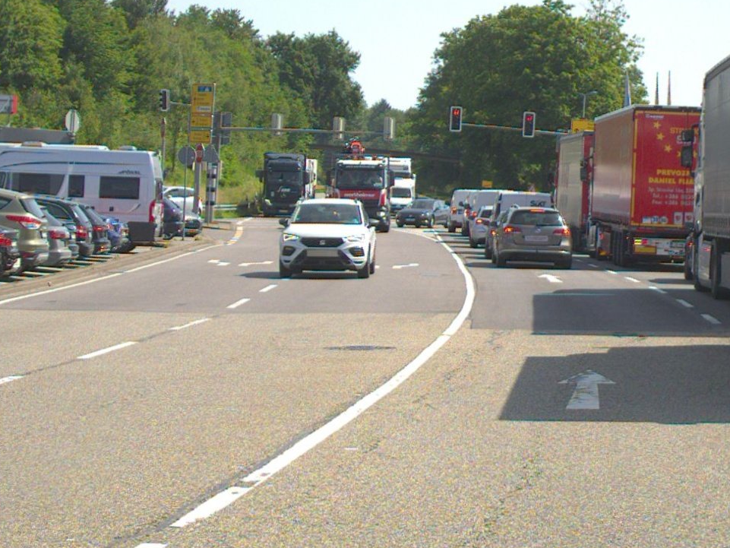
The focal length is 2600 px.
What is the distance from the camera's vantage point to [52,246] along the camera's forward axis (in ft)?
157

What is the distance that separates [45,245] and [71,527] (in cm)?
3541

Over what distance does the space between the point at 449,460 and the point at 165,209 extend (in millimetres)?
52322

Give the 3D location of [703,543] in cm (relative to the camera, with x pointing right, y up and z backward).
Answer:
(157, -124, -1213)

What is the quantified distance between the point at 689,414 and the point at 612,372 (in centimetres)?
509

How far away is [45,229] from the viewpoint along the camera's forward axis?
47.6 m

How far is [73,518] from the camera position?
509 inches

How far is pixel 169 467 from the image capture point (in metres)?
15.6

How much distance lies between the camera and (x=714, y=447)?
17077mm

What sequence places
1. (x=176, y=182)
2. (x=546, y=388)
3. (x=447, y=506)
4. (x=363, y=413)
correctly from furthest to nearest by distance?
1. (x=176, y=182)
2. (x=546, y=388)
3. (x=363, y=413)
4. (x=447, y=506)

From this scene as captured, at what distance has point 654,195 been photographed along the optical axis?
62.2m

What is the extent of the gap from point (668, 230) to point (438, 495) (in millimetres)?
49456

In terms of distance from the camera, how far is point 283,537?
40.1 feet

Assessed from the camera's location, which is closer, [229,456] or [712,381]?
[229,456]

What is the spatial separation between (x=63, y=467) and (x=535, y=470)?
2.83 m

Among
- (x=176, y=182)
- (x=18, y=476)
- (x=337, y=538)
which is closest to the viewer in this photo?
(x=337, y=538)

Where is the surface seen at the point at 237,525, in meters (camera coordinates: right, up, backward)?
(-0.62, -1.22, -12.67)

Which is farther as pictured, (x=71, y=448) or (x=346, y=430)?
(x=346, y=430)

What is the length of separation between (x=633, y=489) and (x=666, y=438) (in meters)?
3.30

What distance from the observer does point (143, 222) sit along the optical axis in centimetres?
6205

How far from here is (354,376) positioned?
945 inches

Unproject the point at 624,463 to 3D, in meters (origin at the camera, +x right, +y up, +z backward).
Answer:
(1.60, -1.15, -16.00)

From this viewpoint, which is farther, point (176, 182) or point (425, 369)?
point (176, 182)
